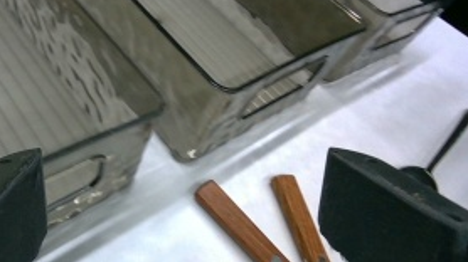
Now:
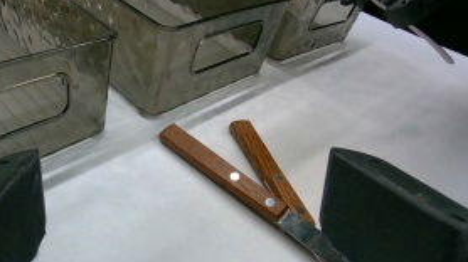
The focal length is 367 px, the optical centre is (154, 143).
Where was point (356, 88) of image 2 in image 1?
[408, 122]
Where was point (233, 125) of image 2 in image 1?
[275, 179]
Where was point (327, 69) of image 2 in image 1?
[379, 94]
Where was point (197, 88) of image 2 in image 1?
[240, 128]
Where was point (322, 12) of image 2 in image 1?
[391, 31]
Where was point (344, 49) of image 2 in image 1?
[399, 64]
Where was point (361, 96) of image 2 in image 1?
[413, 135]
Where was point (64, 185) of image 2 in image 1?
[88, 260]
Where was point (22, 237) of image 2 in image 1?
on the gripper
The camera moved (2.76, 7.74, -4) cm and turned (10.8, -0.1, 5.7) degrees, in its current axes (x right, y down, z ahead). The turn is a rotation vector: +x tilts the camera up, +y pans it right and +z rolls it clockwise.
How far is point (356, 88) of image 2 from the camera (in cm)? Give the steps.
In image 1: (408, 122)
Lens distortion: small
With the camera's turn undone = (408, 122) rotated by (-10.8, 0.1, -5.7) degrees = (409, 166)
Parallax in y = 166 − 88 = 78 px
Pixels from centre = 166 − 143 = 23 px
Depth = (focal length × move down − pixels from centre × move ahead) ÷ parallax = (367 × 7.74 − 23 × (-4)) ÷ 78 = (2840.58 − (-92)) ÷ 78 = 2932.58 ÷ 78 = 37.6 cm
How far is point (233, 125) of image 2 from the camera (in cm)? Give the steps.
In image 1: (275, 179)
Lens distortion: small
With the camera's turn undone = (275, 179) rotated by (-10.8, 0.1, -5.7) degrees = (286, 238)
Parallax in y = 238 − 125 = 113 px
Pixels from centre = 238 − 143 = 95 px
Depth = (focal length × move down − pixels from centre × move ahead) ÷ parallax = (367 × 7.74 − 95 × (-4)) ÷ 113 = (2840.58 − (-380)) ÷ 113 = 3220.58 ÷ 113 = 28.5 cm
